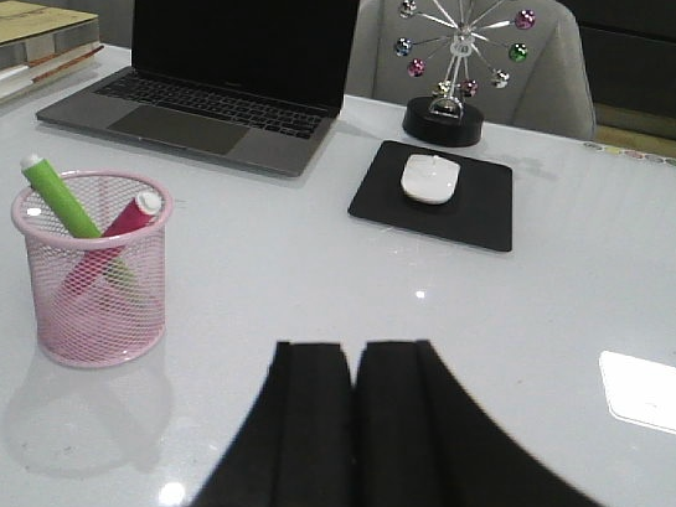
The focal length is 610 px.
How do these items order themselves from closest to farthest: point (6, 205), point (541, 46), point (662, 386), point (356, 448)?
point (356, 448) < point (662, 386) < point (6, 205) < point (541, 46)

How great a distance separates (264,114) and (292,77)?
0.081 metres

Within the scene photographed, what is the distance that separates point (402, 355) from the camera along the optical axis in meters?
0.110

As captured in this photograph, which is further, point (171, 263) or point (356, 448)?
point (171, 263)

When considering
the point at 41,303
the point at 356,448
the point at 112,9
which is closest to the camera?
the point at 356,448

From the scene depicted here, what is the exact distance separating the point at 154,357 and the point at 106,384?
0.035 metres

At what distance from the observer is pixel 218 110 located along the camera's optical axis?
29.36 inches

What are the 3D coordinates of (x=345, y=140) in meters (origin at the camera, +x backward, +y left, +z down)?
(-0.750, -0.009, -0.140)

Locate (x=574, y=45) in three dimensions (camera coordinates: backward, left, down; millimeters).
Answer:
(-932, -366, -322)

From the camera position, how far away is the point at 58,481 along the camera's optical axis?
0.331 metres

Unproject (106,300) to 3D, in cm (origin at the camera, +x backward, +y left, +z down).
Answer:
(-36.9, 13.8, 2.8)

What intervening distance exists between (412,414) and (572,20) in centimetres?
101.9

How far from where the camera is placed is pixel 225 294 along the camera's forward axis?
1.555 feet

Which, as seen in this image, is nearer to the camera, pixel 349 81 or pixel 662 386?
pixel 662 386

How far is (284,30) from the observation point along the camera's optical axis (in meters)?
0.780

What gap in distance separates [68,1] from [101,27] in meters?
0.070

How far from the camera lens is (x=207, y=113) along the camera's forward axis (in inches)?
28.90

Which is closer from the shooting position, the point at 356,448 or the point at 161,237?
the point at 356,448

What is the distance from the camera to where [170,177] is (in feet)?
2.013

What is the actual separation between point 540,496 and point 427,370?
33mm

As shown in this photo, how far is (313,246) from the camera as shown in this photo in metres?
0.545

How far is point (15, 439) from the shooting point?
34.8 cm

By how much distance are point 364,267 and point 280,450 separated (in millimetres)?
446
